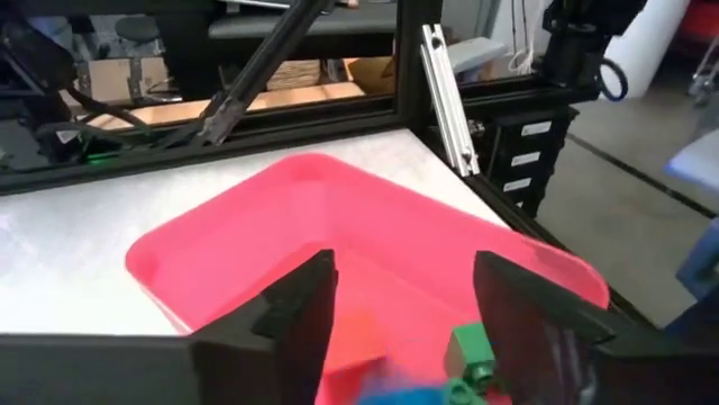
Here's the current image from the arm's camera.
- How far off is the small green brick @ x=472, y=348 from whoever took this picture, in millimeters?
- 164 millimeters
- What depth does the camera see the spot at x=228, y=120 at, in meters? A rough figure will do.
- 0.34 meters
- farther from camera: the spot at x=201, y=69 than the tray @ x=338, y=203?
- yep
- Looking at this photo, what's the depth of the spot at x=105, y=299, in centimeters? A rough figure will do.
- 23 centimeters
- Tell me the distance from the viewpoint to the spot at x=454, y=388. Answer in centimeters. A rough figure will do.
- 16 centimeters
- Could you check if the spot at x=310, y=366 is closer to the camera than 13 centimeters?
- yep
